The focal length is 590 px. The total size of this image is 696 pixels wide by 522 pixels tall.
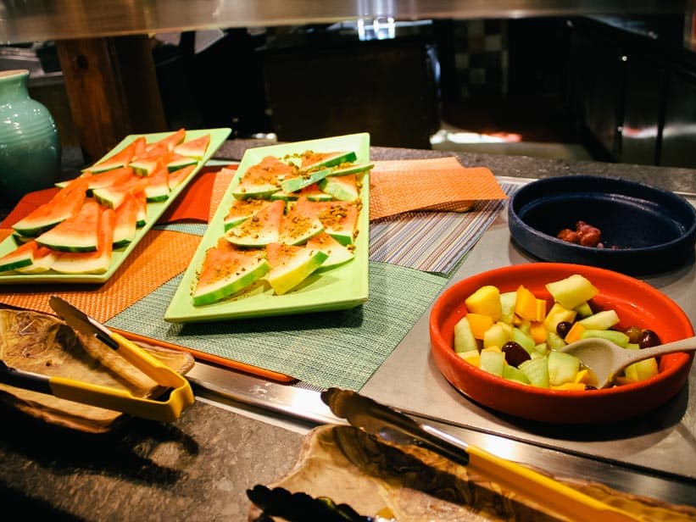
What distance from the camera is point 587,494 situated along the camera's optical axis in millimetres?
584

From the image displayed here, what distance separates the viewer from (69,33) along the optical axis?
152 cm

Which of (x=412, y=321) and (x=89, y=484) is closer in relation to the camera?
(x=89, y=484)

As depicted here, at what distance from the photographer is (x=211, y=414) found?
0.86m

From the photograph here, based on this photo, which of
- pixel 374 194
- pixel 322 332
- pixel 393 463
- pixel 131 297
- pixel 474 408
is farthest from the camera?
pixel 374 194

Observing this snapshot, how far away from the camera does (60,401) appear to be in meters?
0.87

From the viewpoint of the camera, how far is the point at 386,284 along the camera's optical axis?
1.12m

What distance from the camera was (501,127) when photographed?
522 cm

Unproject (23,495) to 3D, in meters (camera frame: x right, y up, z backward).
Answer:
(-0.42, -0.30, -0.77)

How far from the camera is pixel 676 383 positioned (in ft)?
2.43

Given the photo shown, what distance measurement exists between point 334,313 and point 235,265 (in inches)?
8.3

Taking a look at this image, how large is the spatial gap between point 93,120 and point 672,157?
2.66m

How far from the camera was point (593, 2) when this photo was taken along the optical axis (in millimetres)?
1051

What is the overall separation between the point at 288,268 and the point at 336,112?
308 centimetres

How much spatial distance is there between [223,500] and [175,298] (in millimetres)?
443

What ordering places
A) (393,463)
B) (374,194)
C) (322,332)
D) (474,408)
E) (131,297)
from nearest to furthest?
(393,463) → (474,408) → (322,332) → (131,297) → (374,194)

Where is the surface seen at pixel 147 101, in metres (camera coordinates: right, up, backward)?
(-0.71, 0.57, -2.09)

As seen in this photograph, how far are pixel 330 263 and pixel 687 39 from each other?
2.31 meters

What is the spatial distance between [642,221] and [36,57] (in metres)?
4.19

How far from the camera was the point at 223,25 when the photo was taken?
1368 millimetres

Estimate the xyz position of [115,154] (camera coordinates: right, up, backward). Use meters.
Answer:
(-0.69, 0.32, -1.76)

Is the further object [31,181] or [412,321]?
[31,181]

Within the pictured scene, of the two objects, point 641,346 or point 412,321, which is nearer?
point 641,346
